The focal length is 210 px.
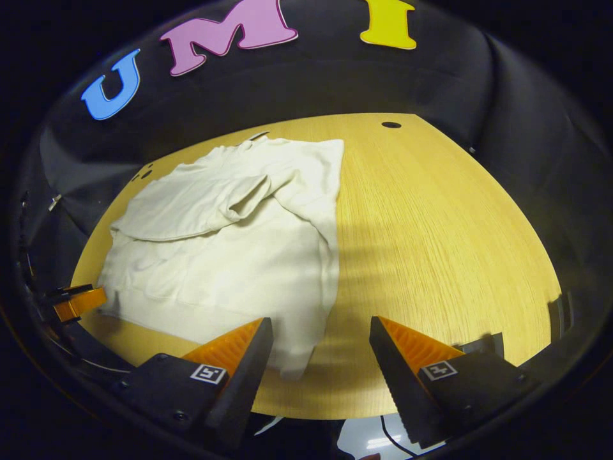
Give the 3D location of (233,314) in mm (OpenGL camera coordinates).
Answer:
(-78, -99, -189)

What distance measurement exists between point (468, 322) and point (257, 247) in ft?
0.845

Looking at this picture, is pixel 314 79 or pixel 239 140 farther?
pixel 239 140

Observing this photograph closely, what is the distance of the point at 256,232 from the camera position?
0.847ft

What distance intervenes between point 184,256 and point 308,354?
21.9 cm

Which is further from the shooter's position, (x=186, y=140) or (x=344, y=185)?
(x=186, y=140)

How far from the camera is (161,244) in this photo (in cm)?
28.5

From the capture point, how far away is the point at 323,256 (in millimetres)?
219

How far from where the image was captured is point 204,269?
22.9 cm

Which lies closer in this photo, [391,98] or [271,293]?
[271,293]

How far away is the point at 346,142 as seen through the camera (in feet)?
1.367

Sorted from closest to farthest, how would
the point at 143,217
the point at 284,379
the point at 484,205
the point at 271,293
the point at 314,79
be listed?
the point at 284,379 < the point at 271,293 < the point at 484,205 < the point at 143,217 < the point at 314,79

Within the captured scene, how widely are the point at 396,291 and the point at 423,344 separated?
0.332ft

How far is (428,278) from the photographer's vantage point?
0.603 feet

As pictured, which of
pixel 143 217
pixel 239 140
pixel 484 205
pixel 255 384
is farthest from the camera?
pixel 239 140

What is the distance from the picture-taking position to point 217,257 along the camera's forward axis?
24.0 centimetres

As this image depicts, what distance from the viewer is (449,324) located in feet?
0.471

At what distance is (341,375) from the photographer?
136 millimetres

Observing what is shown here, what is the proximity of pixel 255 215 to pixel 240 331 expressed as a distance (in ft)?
0.627

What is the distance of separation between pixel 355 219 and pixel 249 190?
149mm

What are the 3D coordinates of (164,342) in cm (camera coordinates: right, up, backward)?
(-17.9, -15.3, -17.0)

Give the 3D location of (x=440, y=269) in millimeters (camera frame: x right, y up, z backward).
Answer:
(146, -49, -187)

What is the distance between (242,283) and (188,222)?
17.6 cm
